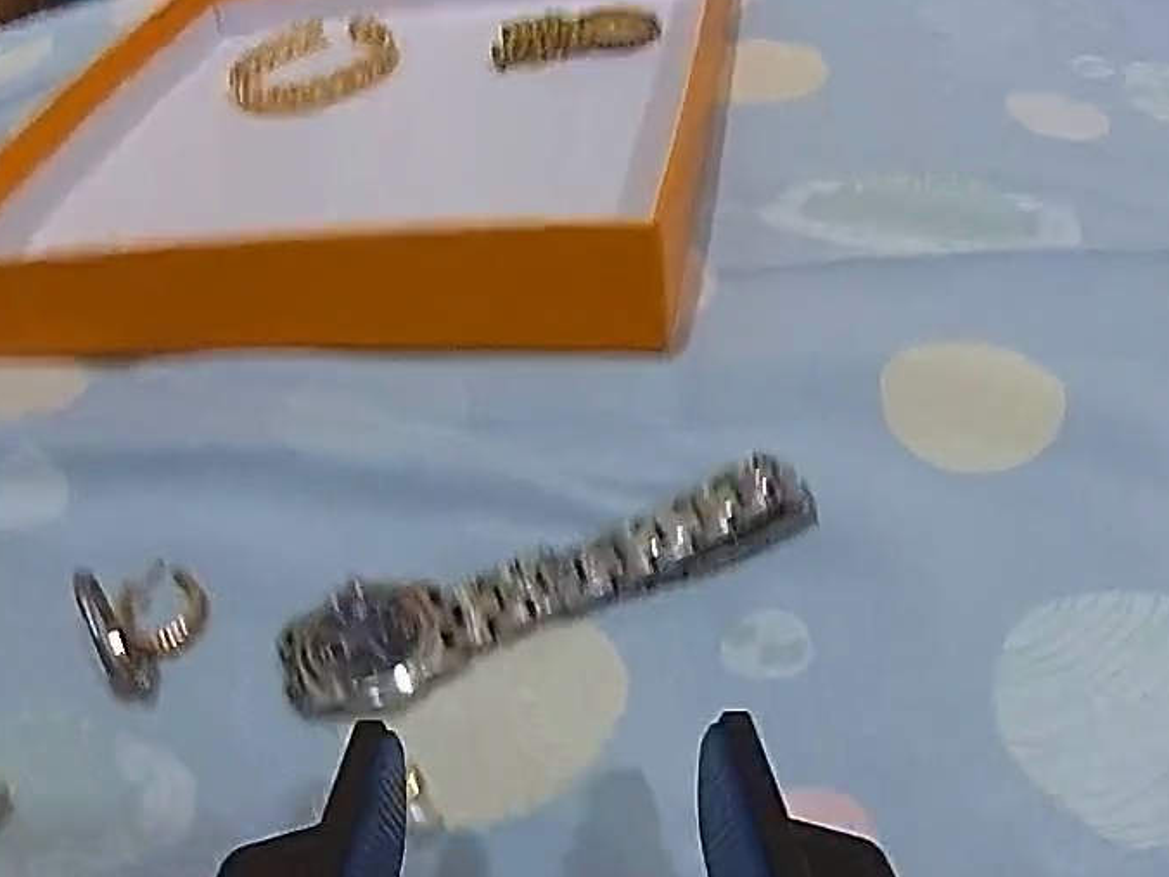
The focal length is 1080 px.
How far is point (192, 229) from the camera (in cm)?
28.3
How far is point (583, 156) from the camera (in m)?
0.27
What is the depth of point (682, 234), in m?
0.22
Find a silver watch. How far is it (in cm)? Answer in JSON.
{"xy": [376, 642], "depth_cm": 17.1}
